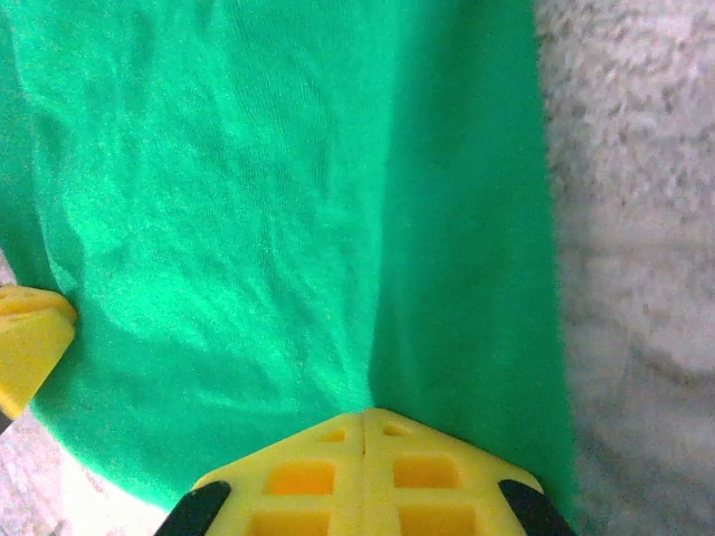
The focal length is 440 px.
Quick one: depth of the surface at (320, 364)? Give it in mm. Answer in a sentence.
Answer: The distance between the lens and the surface at (320, 364) is 105 millimeters.
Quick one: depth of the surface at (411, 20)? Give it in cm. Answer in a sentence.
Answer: From where the picture was taken, the surface at (411, 20) is about 7.3 centimeters away.
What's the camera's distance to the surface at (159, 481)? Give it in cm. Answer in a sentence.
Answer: The z-distance from the camera to the surface at (159, 481) is 15.4 centimeters.
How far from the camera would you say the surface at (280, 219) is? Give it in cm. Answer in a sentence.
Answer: The distance between the lens and the surface at (280, 219) is 10.3 centimeters.
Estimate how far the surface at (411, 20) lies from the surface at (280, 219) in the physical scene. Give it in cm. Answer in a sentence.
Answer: The distance of the surface at (280, 219) from the surface at (411, 20) is about 5.0 centimeters.
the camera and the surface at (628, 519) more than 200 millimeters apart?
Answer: No.
